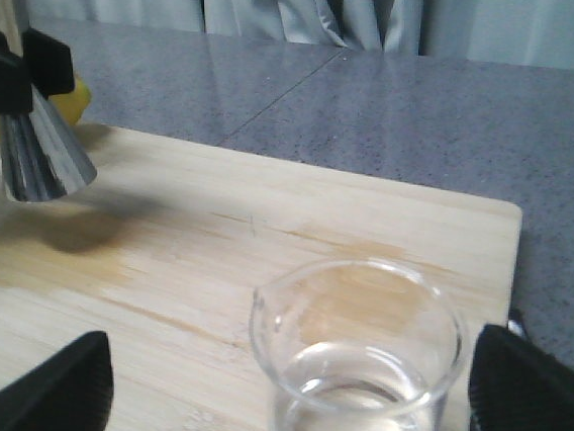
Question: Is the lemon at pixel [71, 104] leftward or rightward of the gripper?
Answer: left

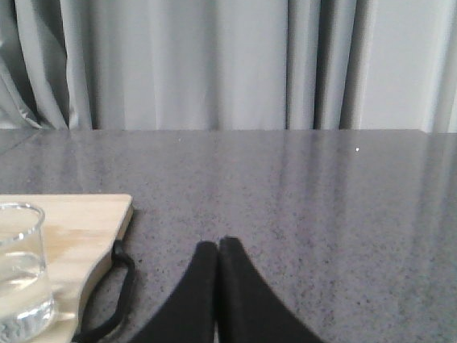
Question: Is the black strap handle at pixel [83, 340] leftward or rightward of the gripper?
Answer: left

